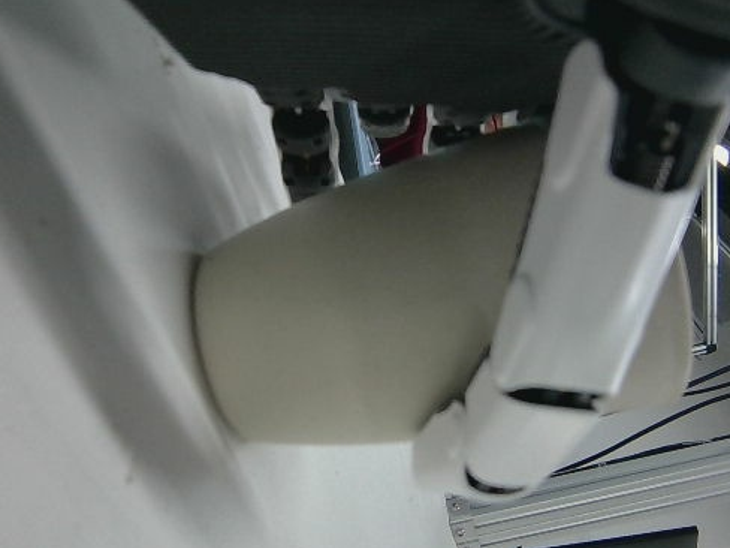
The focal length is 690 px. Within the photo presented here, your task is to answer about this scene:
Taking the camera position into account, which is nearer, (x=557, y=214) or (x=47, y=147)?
(x=557, y=214)

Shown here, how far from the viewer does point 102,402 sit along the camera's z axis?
0.382 feet

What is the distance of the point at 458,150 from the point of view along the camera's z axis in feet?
0.448

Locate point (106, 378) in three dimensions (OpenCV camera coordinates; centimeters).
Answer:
(-4.4, 1.8, 12.0)

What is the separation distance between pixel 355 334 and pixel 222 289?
0.036 metres

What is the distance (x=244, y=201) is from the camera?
0.238 metres

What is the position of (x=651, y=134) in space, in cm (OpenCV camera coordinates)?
(3.0, -1.5, 7.1)

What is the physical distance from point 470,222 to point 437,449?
4.2 cm

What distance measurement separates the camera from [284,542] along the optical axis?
191mm

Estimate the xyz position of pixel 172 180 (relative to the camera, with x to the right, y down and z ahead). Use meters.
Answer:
(-0.048, -0.023, 0.175)

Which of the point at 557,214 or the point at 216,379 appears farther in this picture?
the point at 216,379

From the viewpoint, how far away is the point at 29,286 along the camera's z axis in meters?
0.104

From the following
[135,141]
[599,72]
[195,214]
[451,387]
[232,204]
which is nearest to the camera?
[599,72]

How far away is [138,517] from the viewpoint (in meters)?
0.119

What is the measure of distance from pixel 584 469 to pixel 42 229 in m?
0.709

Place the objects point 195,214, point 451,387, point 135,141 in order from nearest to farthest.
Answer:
point 451,387 → point 135,141 → point 195,214

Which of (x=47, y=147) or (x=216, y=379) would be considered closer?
(x=47, y=147)

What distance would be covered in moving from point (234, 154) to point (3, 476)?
0.165 m

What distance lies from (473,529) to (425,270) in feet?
2.121

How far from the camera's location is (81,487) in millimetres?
105

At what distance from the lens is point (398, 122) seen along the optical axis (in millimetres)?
169

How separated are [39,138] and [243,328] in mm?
55

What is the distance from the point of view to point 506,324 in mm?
95
